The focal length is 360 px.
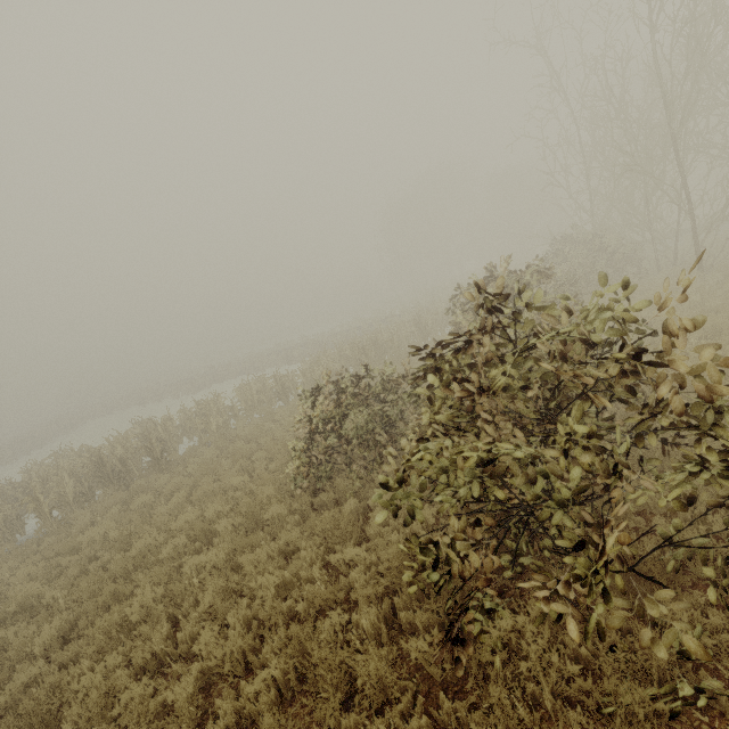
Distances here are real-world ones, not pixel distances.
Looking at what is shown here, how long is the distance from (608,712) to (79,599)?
8.97 meters

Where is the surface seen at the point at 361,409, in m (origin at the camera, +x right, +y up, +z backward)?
(-0.06, -0.97, -7.89)

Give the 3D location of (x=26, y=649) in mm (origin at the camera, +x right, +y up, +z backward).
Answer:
(-5777, -4880, -6234)

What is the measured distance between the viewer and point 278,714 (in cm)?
388

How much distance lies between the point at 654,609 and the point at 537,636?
1.58 metres

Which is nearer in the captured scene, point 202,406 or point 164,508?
point 164,508

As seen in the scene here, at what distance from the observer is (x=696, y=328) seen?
2.43 metres

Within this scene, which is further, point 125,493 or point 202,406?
point 202,406

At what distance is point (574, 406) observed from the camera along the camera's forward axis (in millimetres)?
3553

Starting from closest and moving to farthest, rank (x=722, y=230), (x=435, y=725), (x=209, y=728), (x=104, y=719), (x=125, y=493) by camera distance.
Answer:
(x=435, y=725) → (x=209, y=728) → (x=104, y=719) → (x=125, y=493) → (x=722, y=230)

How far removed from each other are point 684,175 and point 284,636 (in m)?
18.3

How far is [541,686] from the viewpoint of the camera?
11.3 ft

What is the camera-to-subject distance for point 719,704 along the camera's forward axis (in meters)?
3.05

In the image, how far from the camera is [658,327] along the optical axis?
409 inches

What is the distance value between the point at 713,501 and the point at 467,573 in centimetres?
232

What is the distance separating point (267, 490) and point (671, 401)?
796cm

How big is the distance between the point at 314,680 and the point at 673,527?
4.20m

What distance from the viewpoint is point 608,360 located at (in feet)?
9.34

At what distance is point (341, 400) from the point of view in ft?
27.0

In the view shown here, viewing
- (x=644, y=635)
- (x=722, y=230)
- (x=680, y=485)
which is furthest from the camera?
(x=722, y=230)

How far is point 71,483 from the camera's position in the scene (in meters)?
13.4

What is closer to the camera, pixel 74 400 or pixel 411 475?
pixel 411 475
